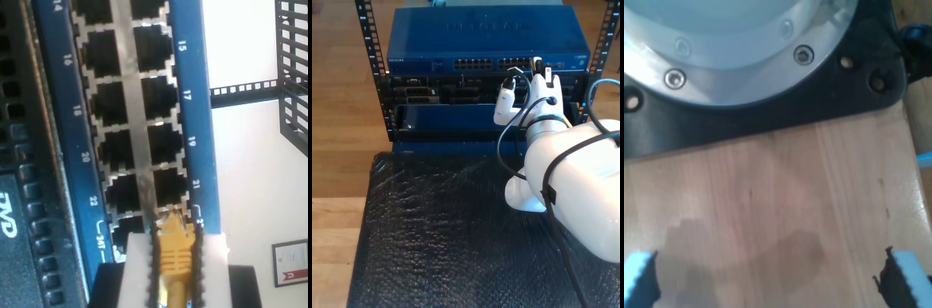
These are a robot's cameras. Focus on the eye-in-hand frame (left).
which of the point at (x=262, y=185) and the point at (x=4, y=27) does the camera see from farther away point at (x=262, y=185)
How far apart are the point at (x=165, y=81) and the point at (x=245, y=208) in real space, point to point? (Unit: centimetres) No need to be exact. 294
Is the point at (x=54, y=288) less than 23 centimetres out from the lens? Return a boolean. True
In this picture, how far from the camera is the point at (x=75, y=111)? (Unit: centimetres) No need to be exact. 14
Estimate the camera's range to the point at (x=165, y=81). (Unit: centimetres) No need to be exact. 14
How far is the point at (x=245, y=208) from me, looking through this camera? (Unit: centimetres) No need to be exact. 300
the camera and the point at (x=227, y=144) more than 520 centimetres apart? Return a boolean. False
